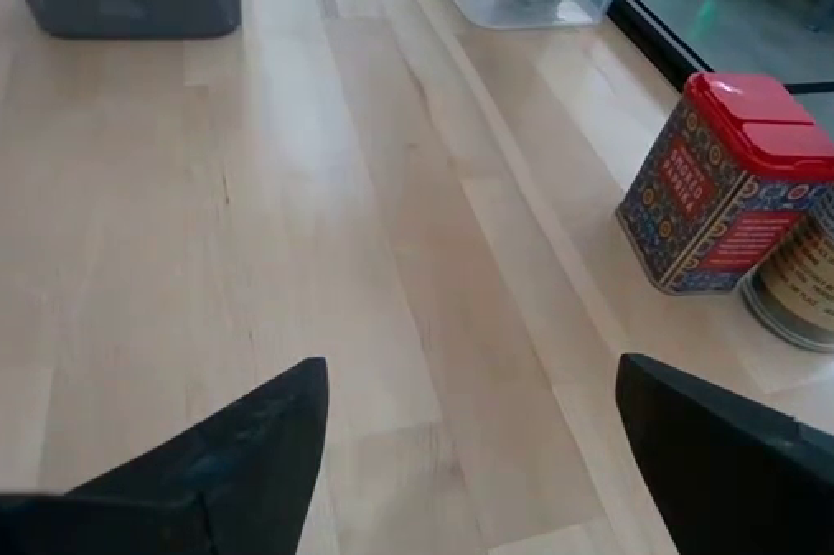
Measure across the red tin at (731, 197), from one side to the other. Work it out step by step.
Actual size ≈ 7.2 cm
Opposite edges: (660, 132), (779, 241)
Size in the image = √((779 − 660)² + (241 − 132)²) = 161 px
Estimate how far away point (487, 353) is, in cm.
22.8
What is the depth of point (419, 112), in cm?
32.9
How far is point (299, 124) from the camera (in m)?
0.308
